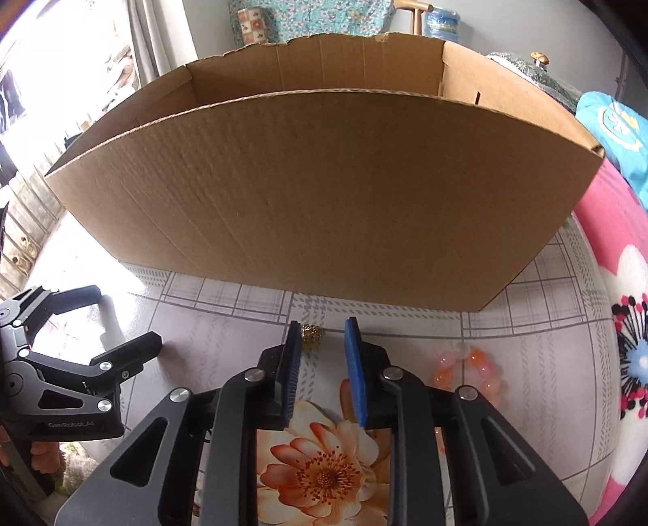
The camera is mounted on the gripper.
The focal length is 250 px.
Question: camera to the spot at (490, 234) distance pls
Report lengths in cm.
Answer: ~6.9 cm

Question: I'm checking: the spot at (308, 229) further than 6 cm from the camera?
Answer: yes

Question: Depth-wise, which is further back, the spot at (162, 326) or the spot at (501, 372)?
Answer: the spot at (162, 326)

Question: Depth to the spot at (247, 104), please. Report lengths in cm.
Answer: ~4.6 cm

